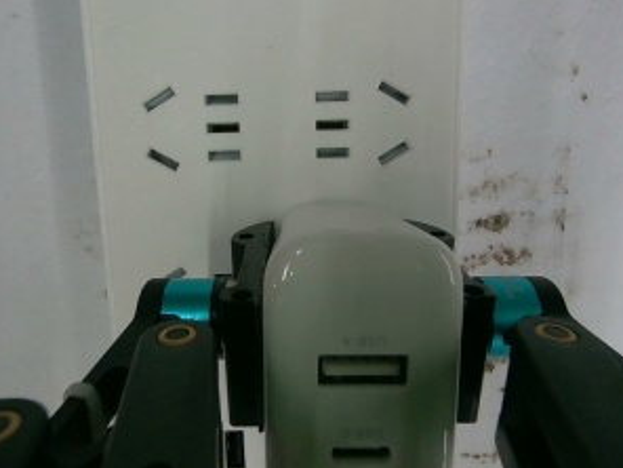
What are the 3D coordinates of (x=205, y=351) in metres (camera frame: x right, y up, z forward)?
(-0.016, -0.017, 0.067)

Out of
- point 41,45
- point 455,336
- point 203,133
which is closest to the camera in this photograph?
point 455,336

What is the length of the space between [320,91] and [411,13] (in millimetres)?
26

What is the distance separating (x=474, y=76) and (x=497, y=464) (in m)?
0.124

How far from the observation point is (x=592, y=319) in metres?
0.149

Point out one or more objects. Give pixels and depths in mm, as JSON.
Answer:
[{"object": "white USB charger", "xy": [363, 351], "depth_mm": 70}]

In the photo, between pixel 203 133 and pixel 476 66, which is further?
pixel 476 66

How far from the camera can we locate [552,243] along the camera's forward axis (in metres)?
0.144

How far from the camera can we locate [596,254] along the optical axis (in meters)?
0.145

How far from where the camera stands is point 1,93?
126mm

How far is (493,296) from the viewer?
0.257 ft

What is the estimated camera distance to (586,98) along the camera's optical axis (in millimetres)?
137

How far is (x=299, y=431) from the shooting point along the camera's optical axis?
0.237 feet

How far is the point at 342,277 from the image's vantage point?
69mm

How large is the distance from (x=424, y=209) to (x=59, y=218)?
0.342ft

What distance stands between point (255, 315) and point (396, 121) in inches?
2.29

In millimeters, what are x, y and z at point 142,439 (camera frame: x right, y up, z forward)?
(-19, -23, 51)
